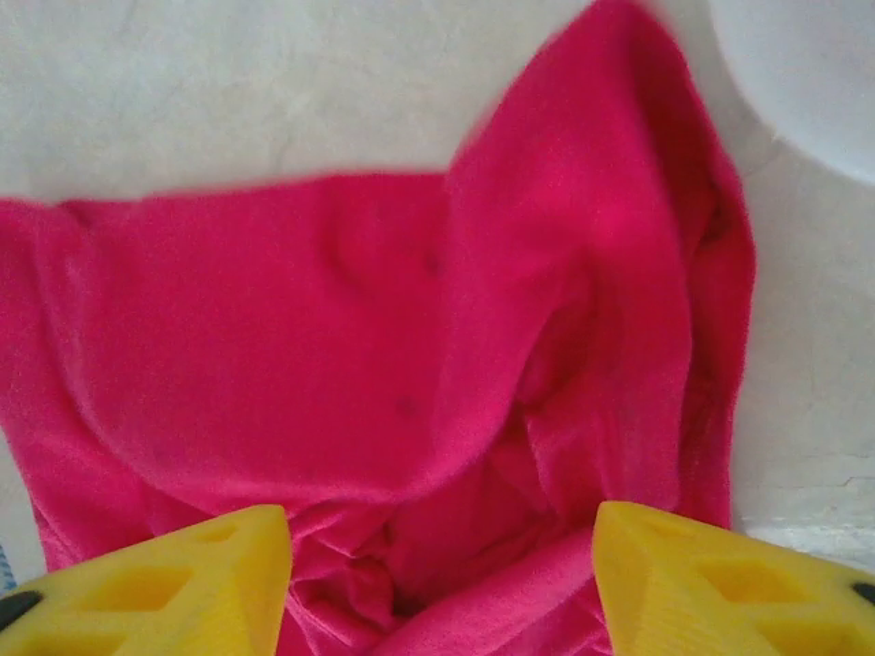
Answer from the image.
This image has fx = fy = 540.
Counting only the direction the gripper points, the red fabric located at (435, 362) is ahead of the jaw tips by one hundred thirty millimetres.
